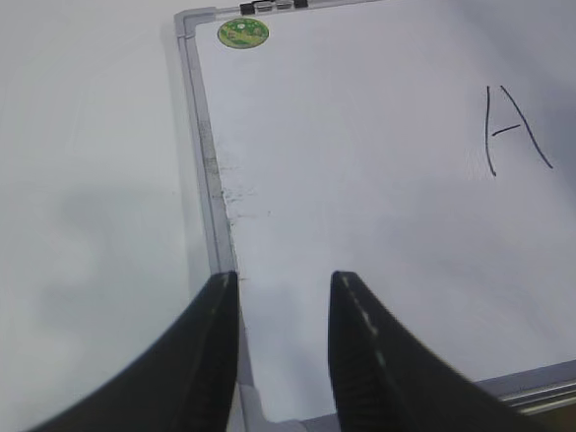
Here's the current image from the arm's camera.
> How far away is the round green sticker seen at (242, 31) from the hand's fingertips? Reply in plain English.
The gap between the jaw tips and the round green sticker seen at (242, 31) is about 45 cm.
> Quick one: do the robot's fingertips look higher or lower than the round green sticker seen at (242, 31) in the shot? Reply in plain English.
The robot's fingertips are lower in the shot.
